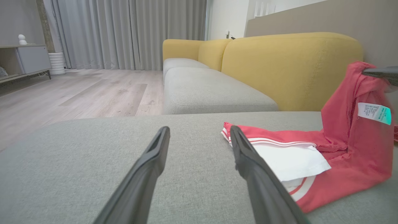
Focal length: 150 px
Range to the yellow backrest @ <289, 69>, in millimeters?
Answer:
The depth is 755 millimeters.
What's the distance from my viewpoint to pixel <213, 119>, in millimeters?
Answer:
The camera is 419 millimeters from pixel <213, 119>.
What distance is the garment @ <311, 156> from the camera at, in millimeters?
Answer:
Around 241 millimeters.
